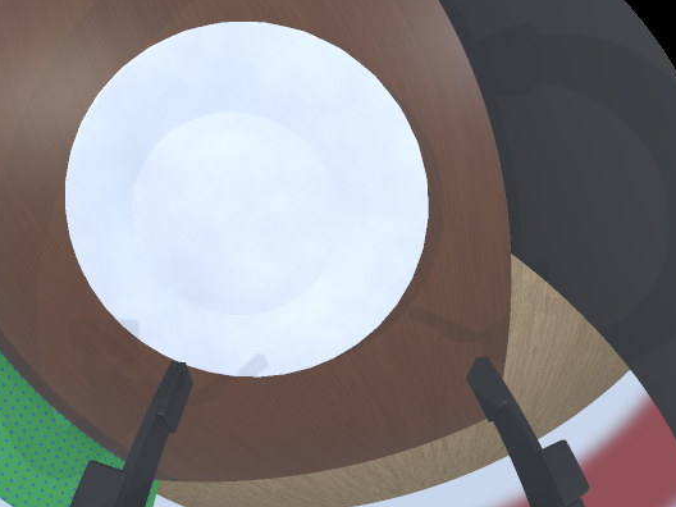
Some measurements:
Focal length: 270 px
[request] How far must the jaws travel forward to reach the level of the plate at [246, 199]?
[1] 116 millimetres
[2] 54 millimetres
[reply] 1
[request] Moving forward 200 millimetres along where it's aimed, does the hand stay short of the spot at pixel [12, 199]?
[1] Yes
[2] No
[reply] 2
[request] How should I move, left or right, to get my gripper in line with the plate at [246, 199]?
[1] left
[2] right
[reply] 1
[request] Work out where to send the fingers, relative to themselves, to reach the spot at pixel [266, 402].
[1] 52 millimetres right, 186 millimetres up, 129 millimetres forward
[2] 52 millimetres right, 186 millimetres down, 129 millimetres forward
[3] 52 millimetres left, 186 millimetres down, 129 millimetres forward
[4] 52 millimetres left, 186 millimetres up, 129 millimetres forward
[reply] 3
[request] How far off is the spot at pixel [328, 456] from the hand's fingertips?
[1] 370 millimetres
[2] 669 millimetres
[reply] 1
